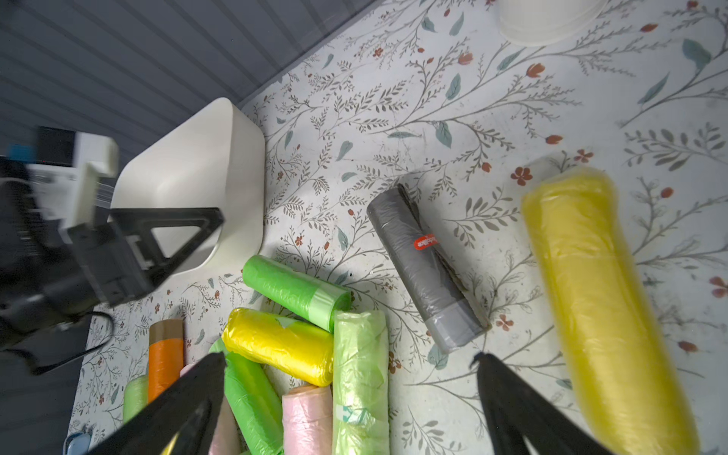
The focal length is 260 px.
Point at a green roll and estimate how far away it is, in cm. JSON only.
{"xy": [312, 297], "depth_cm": 27.4}
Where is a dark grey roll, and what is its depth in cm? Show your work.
Position in the image: (425, 272)
Opposite edges: (402, 280), (445, 257)
Size in pixels = sqrt((445 - 402)^2 + (280 - 257)^2) = 49 px
Actual size: about 4.2 cm
Distance = focal length * actual size / size in pixels = 260 * 4.2 / 49 = 22.3 cm
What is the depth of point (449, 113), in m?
0.292
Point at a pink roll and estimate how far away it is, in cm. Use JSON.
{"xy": [307, 402], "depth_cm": 24.5}
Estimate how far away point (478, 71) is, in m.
0.288
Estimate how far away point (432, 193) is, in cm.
27.8
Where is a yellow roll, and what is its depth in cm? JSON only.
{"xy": [281, 342], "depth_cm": 27.1}
